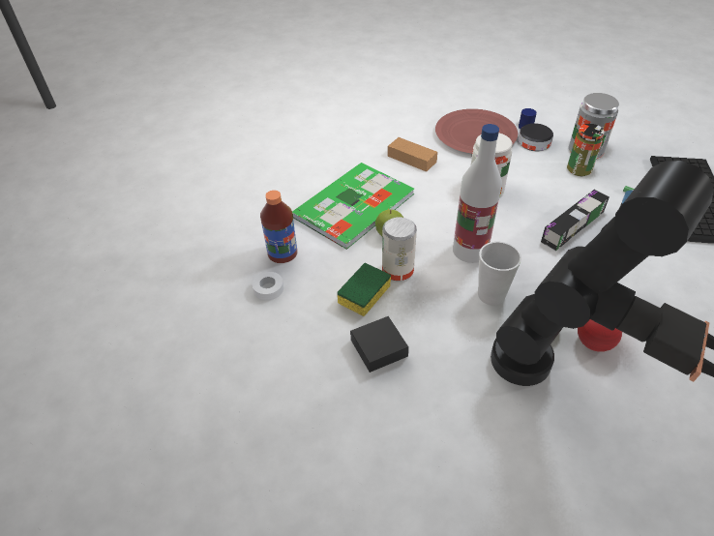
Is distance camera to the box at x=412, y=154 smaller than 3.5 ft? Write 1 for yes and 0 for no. 0
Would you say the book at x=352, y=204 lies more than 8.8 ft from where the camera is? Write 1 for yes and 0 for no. 0
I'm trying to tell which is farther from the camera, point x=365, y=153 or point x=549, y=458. Point x=365, y=153
